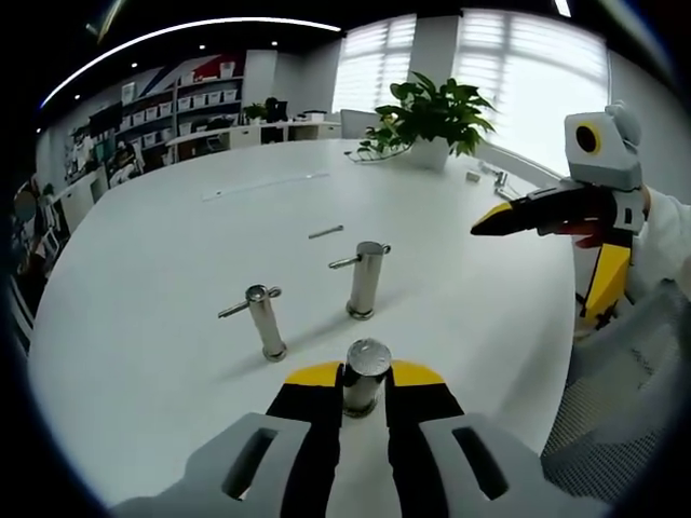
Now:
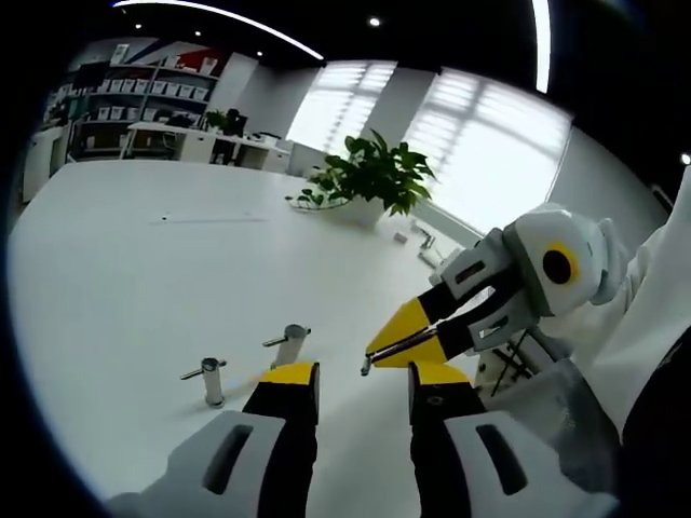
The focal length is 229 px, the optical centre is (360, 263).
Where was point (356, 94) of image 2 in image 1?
[387, 53]
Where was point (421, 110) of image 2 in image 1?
[458, 55]
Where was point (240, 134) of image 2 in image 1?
[284, 118]
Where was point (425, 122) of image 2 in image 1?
[466, 65]
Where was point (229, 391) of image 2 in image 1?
[292, 338]
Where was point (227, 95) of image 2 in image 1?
[258, 88]
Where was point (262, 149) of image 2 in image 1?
[312, 126]
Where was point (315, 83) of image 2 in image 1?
[343, 54]
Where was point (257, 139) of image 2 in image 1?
[303, 119]
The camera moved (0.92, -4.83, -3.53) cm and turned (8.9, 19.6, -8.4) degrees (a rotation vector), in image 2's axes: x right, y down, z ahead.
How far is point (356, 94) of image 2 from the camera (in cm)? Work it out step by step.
Match in image 1: (387, 53)
Lens distortion: too large to triangulate
Estimated depth ≈ 272.2 cm
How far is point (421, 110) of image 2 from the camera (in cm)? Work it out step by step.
Match in image 1: (458, 55)
Lens distortion: too large to triangulate
Estimated depth ≈ 220.2 cm
